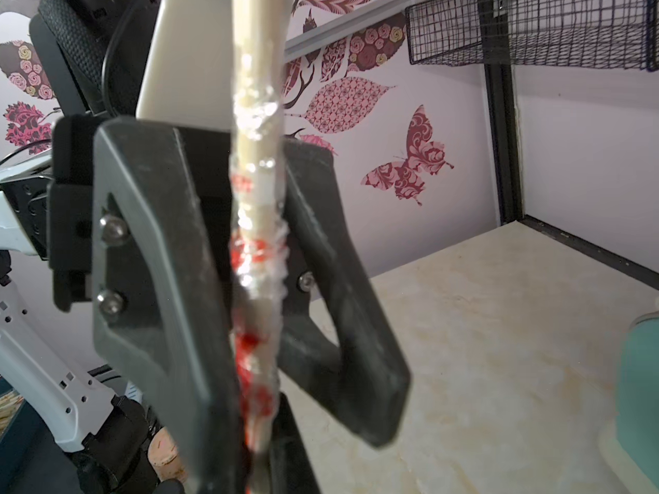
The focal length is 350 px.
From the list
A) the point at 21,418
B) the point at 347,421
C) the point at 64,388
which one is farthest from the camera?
the point at 21,418

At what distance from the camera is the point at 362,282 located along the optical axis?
0.073m

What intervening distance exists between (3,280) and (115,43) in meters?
0.323

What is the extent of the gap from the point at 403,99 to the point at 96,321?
68.9 centimetres

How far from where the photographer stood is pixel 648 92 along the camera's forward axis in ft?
1.725

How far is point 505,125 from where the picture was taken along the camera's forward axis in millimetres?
742

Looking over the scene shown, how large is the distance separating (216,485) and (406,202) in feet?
2.449

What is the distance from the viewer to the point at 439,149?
74.6 cm

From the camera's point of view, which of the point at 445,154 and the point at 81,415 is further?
the point at 445,154

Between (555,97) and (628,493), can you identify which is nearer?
(628,493)

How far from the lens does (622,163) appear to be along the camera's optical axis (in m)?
0.593

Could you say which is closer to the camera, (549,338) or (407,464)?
(407,464)

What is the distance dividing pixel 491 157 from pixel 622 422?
524 mm

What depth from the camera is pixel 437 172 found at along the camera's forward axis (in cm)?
76.6

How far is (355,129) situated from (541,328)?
410 mm

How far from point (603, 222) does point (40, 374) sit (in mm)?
821

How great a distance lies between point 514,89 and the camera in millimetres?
709

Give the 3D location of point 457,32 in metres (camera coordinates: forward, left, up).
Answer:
(0.617, -0.209, 0.338)

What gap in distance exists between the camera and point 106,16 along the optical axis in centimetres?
13.5

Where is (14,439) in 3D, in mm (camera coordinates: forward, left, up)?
(521, 532, -309)

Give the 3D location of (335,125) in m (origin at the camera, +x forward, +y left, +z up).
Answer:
(0.663, -0.008, 0.217)

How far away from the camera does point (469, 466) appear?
0.435m

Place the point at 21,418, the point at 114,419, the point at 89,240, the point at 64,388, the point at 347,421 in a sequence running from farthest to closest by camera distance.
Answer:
1. the point at 21,418
2. the point at 114,419
3. the point at 64,388
4. the point at 89,240
5. the point at 347,421
